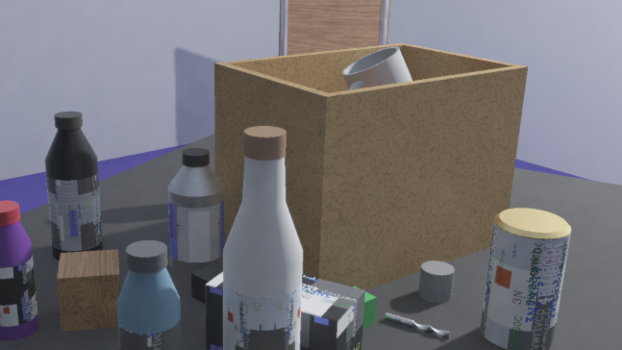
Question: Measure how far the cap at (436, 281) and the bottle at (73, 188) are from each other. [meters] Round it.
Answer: The direct distance between the cap at (436, 281) and the bottle at (73, 188) works out to 0.40 m.

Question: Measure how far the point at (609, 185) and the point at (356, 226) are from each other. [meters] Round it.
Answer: The direct distance between the point at (609, 185) and the point at (356, 226) works out to 0.58 m.

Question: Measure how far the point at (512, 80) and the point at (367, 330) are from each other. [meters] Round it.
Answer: The direct distance between the point at (512, 80) and the point at (367, 330) works out to 0.34 m.

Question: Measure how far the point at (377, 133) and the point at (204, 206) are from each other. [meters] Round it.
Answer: The direct distance between the point at (377, 133) and the point at (204, 206) works out to 0.20 m.

